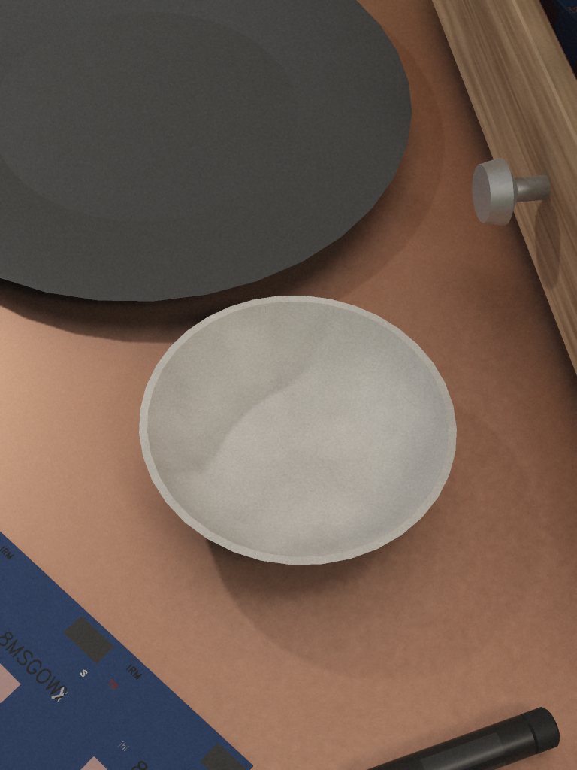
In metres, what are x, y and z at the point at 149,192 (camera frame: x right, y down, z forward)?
(-0.064, -0.088, 0.504)

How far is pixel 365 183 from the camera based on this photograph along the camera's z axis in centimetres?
49.9

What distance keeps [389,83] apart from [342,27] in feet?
0.159

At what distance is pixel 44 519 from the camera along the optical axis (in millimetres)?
413

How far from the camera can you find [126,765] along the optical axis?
0.350 metres

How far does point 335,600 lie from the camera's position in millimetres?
399

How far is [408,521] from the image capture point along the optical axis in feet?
1.271

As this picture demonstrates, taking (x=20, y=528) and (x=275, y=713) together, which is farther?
(x=20, y=528)

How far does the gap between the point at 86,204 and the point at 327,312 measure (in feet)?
0.434

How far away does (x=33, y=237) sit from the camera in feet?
1.564

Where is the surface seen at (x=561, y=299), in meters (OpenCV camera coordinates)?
(0.114, -0.035, 0.455)

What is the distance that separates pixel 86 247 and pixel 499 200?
6.96 inches

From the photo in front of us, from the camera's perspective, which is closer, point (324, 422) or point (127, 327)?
point (324, 422)

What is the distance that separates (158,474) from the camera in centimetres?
39.4

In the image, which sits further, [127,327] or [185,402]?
[127,327]

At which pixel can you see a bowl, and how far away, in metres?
(297, 430), 0.435 metres

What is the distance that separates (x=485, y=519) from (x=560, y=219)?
0.126 metres

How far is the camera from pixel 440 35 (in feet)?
1.906
